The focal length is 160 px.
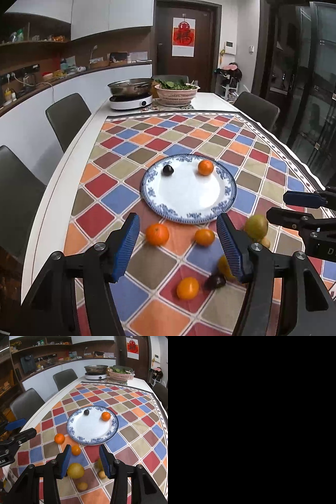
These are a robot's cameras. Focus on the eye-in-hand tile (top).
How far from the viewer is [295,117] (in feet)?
3.706

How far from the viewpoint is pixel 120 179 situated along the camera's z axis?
0.387m

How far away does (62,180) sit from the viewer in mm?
382

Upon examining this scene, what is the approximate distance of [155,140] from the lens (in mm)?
538

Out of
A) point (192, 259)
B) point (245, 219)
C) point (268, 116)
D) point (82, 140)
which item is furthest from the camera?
point (268, 116)

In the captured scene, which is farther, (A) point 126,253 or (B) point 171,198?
(B) point 171,198

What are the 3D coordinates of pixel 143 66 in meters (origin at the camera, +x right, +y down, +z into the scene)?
(-0.317, -1.225, 1.619)

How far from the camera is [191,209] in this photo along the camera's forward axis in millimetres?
311

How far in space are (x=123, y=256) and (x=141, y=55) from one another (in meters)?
2.249

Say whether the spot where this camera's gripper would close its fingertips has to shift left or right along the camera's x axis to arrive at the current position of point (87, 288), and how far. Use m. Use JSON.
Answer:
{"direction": "left", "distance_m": 0.044}

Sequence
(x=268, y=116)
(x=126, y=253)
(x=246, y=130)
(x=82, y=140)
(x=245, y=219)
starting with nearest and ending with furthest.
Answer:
1. (x=126, y=253)
2. (x=245, y=219)
3. (x=82, y=140)
4. (x=246, y=130)
5. (x=268, y=116)

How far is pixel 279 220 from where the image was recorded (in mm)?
125

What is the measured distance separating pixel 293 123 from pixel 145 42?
6.657 ft

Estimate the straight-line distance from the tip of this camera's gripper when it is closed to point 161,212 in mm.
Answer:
174

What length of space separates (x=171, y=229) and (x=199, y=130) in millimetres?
427

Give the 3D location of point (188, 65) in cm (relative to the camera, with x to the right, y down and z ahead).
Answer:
(27.8, -155.9, 205.2)

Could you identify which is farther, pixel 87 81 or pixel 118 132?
pixel 87 81

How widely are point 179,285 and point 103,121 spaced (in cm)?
72.5

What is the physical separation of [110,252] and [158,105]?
34.97 inches

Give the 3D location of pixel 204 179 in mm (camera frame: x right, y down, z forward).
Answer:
(89, 27, 381)

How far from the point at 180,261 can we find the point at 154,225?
0.251ft

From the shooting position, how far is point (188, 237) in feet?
0.870

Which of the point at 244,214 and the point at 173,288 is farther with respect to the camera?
the point at 244,214

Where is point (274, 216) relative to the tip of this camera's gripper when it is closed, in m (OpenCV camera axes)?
(0.102, 0.008, 0.004)

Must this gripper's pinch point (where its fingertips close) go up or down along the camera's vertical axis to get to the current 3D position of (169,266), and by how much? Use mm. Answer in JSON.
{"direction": "down", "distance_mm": 119}

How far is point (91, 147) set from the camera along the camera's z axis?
51.3 cm

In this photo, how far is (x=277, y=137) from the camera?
1534mm
